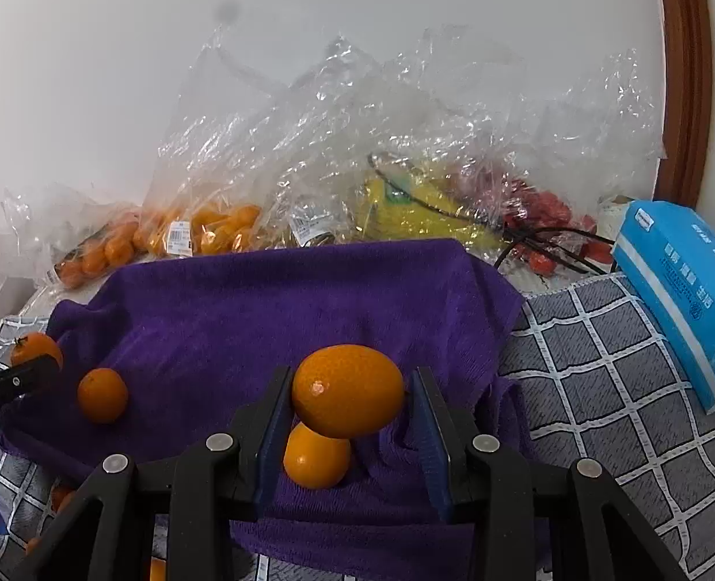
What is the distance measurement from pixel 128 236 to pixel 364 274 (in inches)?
13.42

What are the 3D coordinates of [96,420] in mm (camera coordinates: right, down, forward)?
(-180, 91, 184)

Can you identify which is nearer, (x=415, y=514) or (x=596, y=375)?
(x=415, y=514)

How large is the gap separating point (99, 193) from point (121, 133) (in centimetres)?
11.3

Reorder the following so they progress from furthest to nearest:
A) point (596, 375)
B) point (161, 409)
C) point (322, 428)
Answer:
1. point (161, 409)
2. point (596, 375)
3. point (322, 428)

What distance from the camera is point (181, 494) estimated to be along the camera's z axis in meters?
0.057

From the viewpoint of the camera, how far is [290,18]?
29.6 cm

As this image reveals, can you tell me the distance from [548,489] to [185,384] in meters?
0.229

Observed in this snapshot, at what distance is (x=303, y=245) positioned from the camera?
0.309 meters

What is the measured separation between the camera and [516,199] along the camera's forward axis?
273 millimetres

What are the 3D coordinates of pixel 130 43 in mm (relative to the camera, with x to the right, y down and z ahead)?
(-285, -311, 295)

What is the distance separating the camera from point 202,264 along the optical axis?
289 mm

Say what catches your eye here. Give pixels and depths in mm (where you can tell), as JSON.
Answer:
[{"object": "small mandarin", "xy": [103, 395], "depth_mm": 186}, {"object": "blue tissue pack", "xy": [698, 297]}, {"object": "oval orange kumquat", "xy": [349, 390], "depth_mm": 103}, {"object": "towel", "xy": [289, 308], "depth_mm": 270}, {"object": "grey checked cloth", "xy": [605, 354], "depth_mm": 186}]

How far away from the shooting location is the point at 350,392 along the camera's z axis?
103mm

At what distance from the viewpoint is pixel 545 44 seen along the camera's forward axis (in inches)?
11.46

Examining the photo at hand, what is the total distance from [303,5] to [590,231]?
0.370 m

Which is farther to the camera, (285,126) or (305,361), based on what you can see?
(285,126)

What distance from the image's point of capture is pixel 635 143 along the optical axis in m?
0.259
